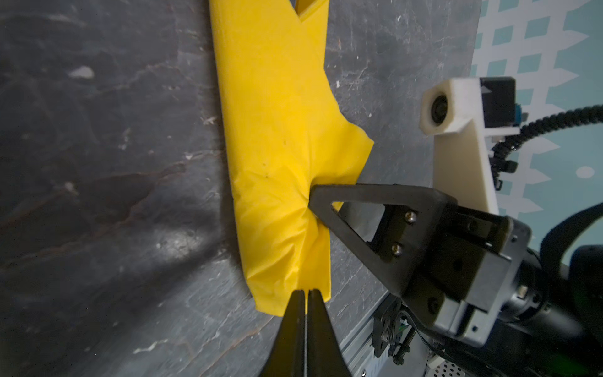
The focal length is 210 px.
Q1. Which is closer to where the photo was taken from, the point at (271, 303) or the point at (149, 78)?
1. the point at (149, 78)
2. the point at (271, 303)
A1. 1

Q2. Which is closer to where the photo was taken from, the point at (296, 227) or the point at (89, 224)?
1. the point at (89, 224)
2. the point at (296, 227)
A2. 1

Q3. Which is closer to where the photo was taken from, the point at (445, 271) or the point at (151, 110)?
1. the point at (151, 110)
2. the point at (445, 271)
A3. 1

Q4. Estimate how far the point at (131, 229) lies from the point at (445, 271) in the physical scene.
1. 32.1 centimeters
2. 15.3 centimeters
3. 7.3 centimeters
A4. 2

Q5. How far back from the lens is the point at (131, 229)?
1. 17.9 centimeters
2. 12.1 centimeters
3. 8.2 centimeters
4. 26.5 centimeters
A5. 3

